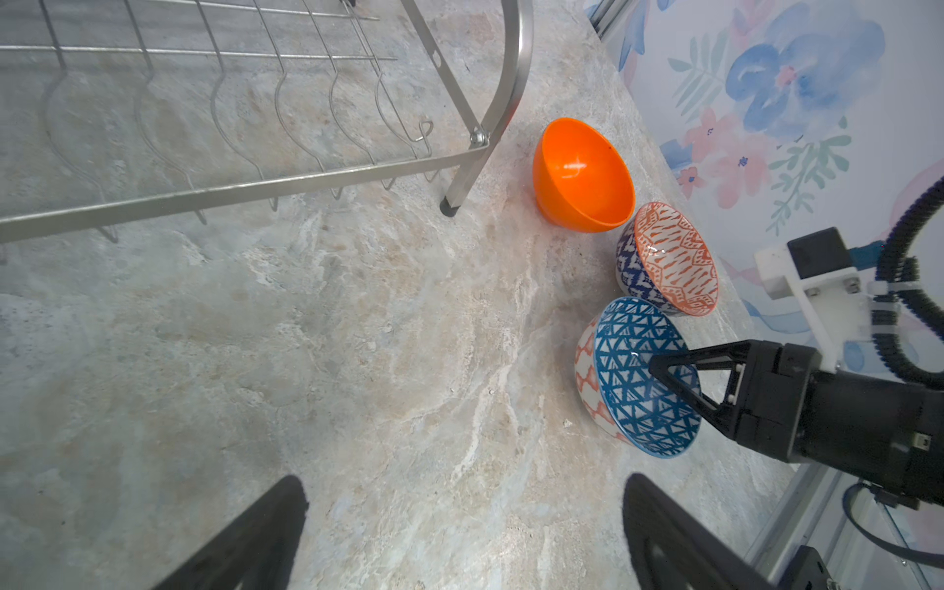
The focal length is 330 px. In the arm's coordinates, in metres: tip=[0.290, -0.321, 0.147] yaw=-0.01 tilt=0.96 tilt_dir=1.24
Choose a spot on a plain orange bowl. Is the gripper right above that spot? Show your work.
Plain orange bowl: at (585, 191)
Where the gripper would land: (377, 472)
Offset right in the picture ≈ 0.184 m
Offset up in the picture ≈ 0.247 m
Picture right, in the arm's axes = (cos(yaw), sin(yaw)) = (cos(-0.01), sin(-0.01)) = (1.000, -0.010)
Picture up, in the arm's axes = (-sin(yaw), cos(yaw)) = (0.010, 1.000)
Move = offset right × picture right + offset up × picture up = 0.184 × (1.000, -0.010) + 0.247 × (0.010, 1.000) = (0.186, 0.245) m
Target = tip + move = (0.290, -0.321) + (0.186, 0.245) = (0.476, -0.076) m
Length of the move = √(0.186² + 0.245²) = 0.308 m
Lined up (within 0.02 m)? 0.308 ≥ 0.02, so no
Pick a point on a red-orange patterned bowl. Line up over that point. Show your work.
Red-orange patterned bowl: at (666, 271)
Where the gripper would land: (377, 472)
Offset right in the picture ≈ 0.304 m
Offset up in the picture ≈ 0.191 m
Picture right, in the arm's axes = (cos(yaw), sin(yaw)) = (cos(-0.01), sin(-0.01)) = (1.000, -0.010)
Picture up, in the arm's axes = (-sin(yaw), cos(yaw)) = (0.010, 1.000)
Move = offset right × picture right + offset up × picture up = 0.304 × (1.000, -0.010) + 0.191 × (0.010, 1.000) = (0.306, 0.188) m
Target = tip + move = (0.290, -0.321) + (0.306, 0.188) = (0.596, -0.133) m
Length of the move = √(0.306² + 0.188²) = 0.359 m
Lined up to begin with (within 0.02 m)? 0.359 ≥ 0.02, so no
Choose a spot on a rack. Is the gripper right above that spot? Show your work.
Rack: at (93, 124)
Where the gripper would land: (377, 472)
Offset right in the picture ≈ -0.194 m
Offset up in the picture ≈ 0.183 m
Picture right, in the arm's axes = (cos(yaw), sin(yaw)) = (cos(-0.01), sin(-0.01)) = (1.000, -0.010)
Picture up, in the arm's axes = (-sin(yaw), cos(yaw)) = (0.010, 1.000)
Move = offset right × picture right + offset up × picture up = -0.194 × (1.000, -0.010) + 0.183 × (0.010, 1.000) = (-0.192, 0.185) m
Target = tip + move = (0.290, -0.321) + (-0.192, 0.185) = (0.098, -0.136) m
Length of the move = √((-0.192)² + 0.185²) = 0.267 m
Lined up (within 0.02 m)? 0.267 ≥ 0.02, so no
